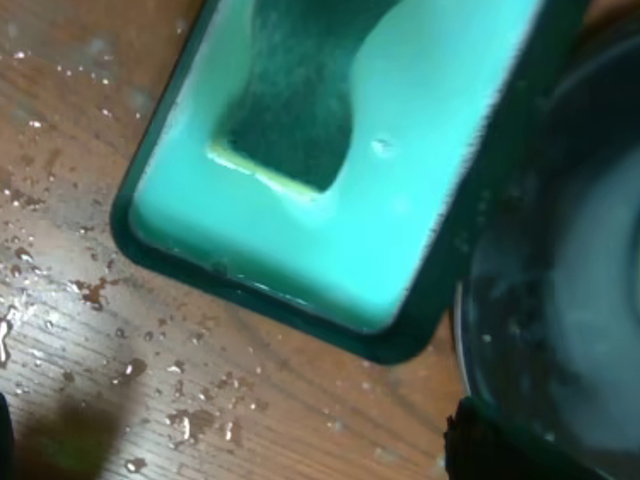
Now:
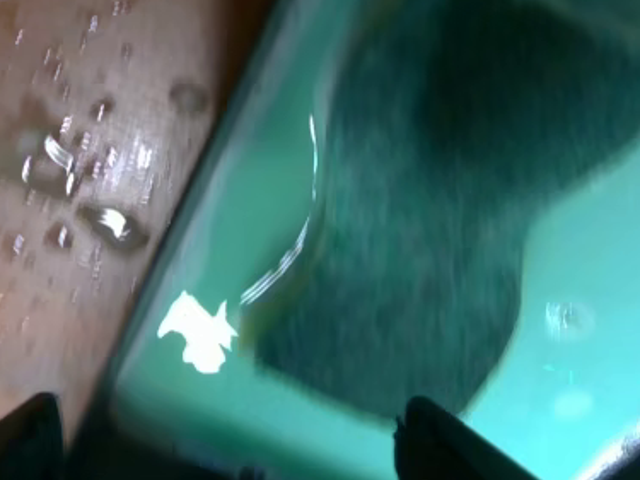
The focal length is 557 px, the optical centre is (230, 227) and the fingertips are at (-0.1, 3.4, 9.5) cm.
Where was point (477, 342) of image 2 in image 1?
[335, 132]
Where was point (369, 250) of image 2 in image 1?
[275, 77]
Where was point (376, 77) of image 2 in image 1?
out of view
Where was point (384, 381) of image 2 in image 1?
[291, 142]
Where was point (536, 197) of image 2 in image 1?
[347, 51]
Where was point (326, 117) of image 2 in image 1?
[251, 15]
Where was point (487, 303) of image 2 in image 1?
[335, 108]
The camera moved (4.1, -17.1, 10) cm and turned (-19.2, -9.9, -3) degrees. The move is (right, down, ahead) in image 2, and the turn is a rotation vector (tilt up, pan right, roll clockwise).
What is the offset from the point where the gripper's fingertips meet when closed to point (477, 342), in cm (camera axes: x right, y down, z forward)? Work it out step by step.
Match in image 1: (335, 132)
Lens distortion: small
With the camera's turn undone = (335, 132) rotated by (19.2, 9.9, 3) degrees = (472, -82)
Parallax in y = -82 - 342 = -424 px
Pixels from centre = -82 - 227 = -309 px
Depth = (focal length * move down - pixels from centre * move ahead) / parallax = (557 * (-17.1) - (-309) * 10) / (-424) = (-9524.7 - (-3090)) / (-424) = -6434.7 / (-424) = 15.2 cm
Right of the camera = (x - centre x) * depth / focal length = (477 - 230) * 15.2 / 557 = 6.7 cm
Down from the camera = (y - centre y) * depth / focal length = (342 - 227) * 15.2 / 557 = 3.1 cm
Offset = (right, down, depth) - fingertips = (6.7, 3.1, 15.2) - (-0.1, 3.4, 9.5) = (6.8, -0.3, 5.7) cm
Between the fingers? no
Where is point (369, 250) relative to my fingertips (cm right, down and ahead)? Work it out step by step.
Match in image 1: (275, 77)
Lens distortion: small
With the camera's turn undone = (275, 77) rotated by (19.2, 9.9, 3) degrees = (407, -157)
Parallax in y = -157 - 250 = -407 px
Pixels from centre = -157 - 227 = -384 px
Depth = (focal length * move down - pixels from centre * move ahead) / parallax = (557 * (-17.1) - (-384) * 10) / (-407) = (-9524.7 - (-3840)) / (-407) = -5684.7 / (-407) = 14.0 cm
Right of the camera = (x - centre x) * depth / focal length = (369 - 230) * 14.0 / 557 = 3.5 cm
Down from the camera = (y - centre y) * depth / focal length = (250 - 227) * 14.0 / 557 = 0.6 cm
Offset = (right, down, depth) - fingertips = (3.5, 0.6, 14.0) - (-0.1, 3.4, 9.5) = (3.6, -2.8, 4.5) cm
Between the fingers? no
